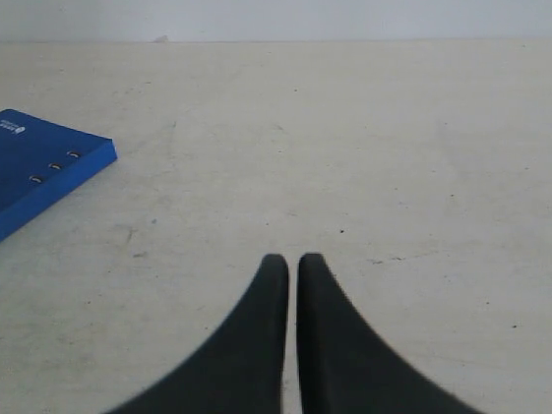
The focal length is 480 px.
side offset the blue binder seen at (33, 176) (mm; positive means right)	-208
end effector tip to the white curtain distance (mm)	Not in the image.
